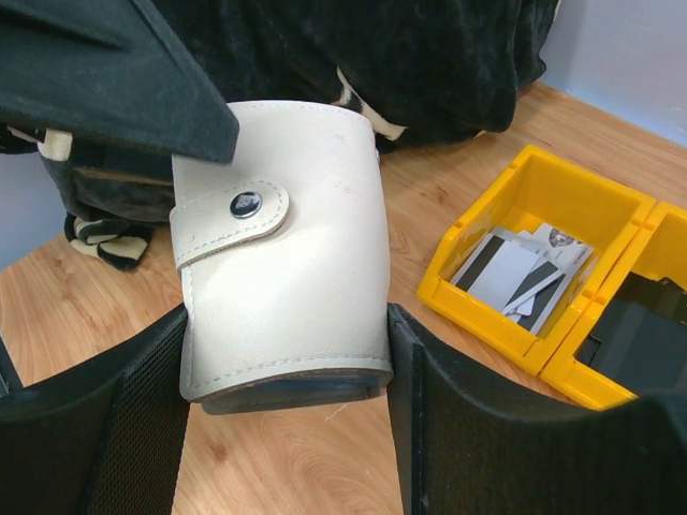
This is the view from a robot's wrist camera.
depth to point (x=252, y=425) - 39.6 cm
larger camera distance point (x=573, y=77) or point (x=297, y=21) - point (x=573, y=77)
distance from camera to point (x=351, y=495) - 36.2 cm
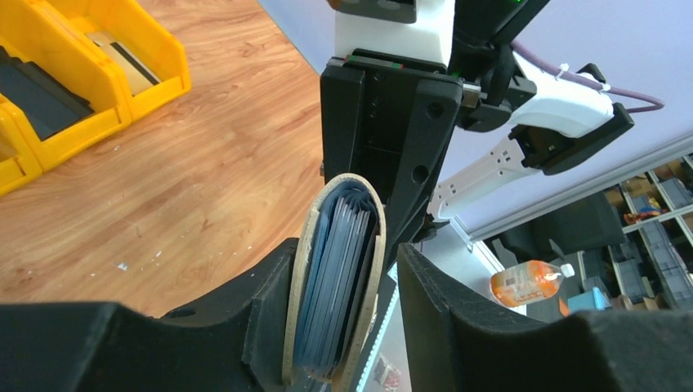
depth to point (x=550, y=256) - 234.3 cm
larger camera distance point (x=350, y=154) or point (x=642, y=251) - point (x=642, y=251)
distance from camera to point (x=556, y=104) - 34.8 cm
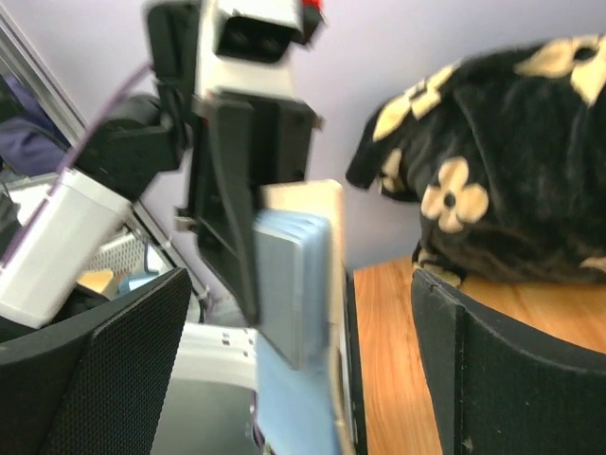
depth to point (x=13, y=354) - 7.3 cm
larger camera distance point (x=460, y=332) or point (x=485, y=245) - point (x=485, y=245)
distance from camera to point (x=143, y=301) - 11.1 cm
